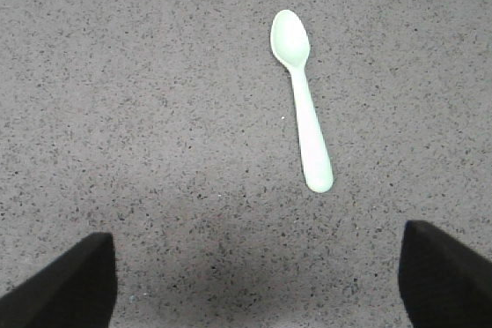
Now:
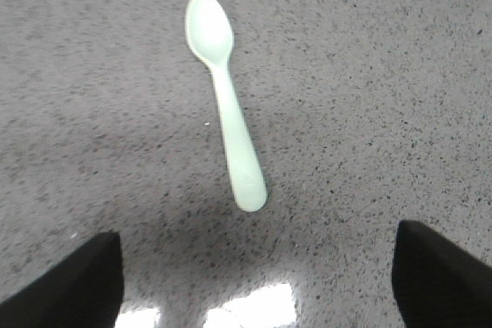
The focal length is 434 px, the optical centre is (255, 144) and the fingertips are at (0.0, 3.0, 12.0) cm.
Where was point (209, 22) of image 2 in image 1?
[290, 32]
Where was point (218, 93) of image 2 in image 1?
[295, 92]
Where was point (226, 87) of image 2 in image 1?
[302, 87]
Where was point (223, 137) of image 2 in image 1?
[298, 128]
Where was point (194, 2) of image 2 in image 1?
[279, 16]
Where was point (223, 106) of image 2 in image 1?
[298, 102]
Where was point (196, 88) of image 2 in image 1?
[275, 87]
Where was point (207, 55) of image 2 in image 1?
[287, 60]
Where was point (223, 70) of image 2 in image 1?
[301, 72]
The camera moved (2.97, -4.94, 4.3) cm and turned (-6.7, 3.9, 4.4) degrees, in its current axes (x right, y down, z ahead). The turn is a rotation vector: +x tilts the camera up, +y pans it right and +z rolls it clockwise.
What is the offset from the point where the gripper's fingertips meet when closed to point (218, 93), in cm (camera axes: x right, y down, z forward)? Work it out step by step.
Match in image 1: (295, 92)
Lens distortion: small
With the camera's turn undone = (295, 92) rotated by (6.7, -3.9, -4.4) degrees = (260, 38)
Shift in y = 38 - 93 = -55 px
Pixels from centre = 38 - 144 = -106 px
Depth = (focal length * move down - pixels from centre * move ahead) / shift = (434 * (-4.94) - (-106) * 4.3) / (-55) = (-2143.96 - (-455.8)) / (-55) = -1688.16 / (-55) = 30.7 cm
Right of the camera = (x - centre x) * depth / focal length = (218 - 255) * 30.7 / 434 = -2.6 cm
Down from the camera = (y - centre y) * depth / focal length = (93 - 144) * 30.7 / 434 = -3.6 cm
Offset = (right, down, depth) - fingertips = (-2.6, -3.6, 30.7) - (0.0, 3.0, 12.0) = (-2.6, -6.6, 18.7) cm
Would closing now pinch that exact spot? no
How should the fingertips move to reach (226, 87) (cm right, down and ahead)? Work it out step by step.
Match in image 1: (302, 87)
Lens distortion: small
With the camera's turn undone = (302, 87) rotated by (6.7, -3.9, -4.4) degrees = (266, 32)
Shift in y = 32 - 87 = -55 px
Pixels from centre = 32 - 144 = -112 px
Depth = (focal length * move down - pixels from centre * move ahead) / shift = (434 * (-4.94) - (-112) * 4.3) / (-55) = (-2143.96 - (-481.6)) / (-55) = -1662.36 / (-55) = 30.2 cm
Right of the camera = (x - centre x) * depth / focal length = (226 - 255) * 30.2 / 434 = -2.0 cm
Down from the camera = (y - centre y) * depth / focal length = (87 - 144) * 30.2 / 434 = -4.0 cm
Offset = (right, down, depth) - fingertips = (-2.0, -4.0, 30.2) - (0.0, 3.0, 12.0) = (-2.0, -7.0, 18.2) cm
Would closing now pinch that exact spot? no
